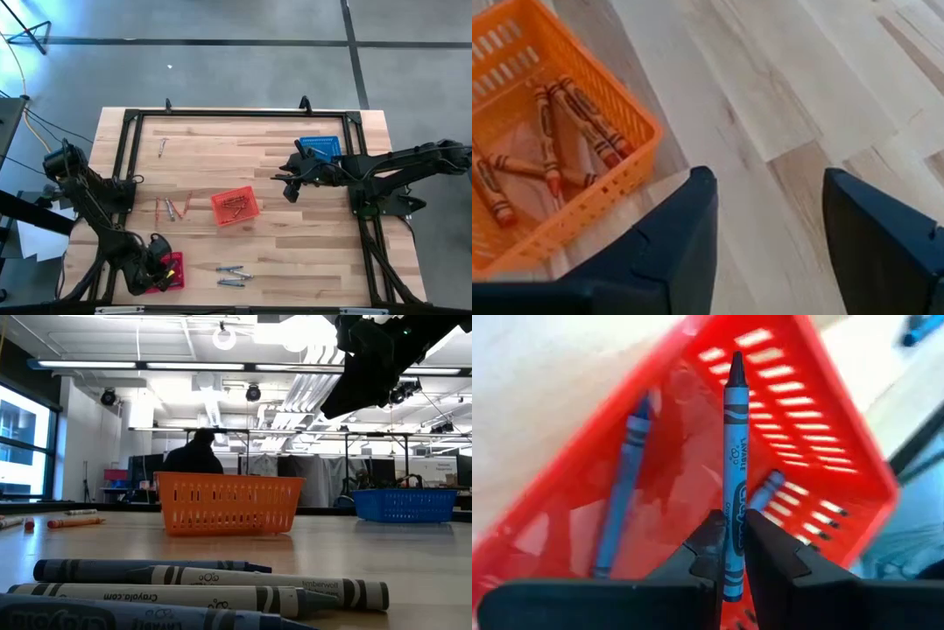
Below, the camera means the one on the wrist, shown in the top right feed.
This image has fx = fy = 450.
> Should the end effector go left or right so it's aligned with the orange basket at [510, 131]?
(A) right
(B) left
(B)
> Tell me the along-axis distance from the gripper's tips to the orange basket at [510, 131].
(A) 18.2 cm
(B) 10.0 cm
(A)
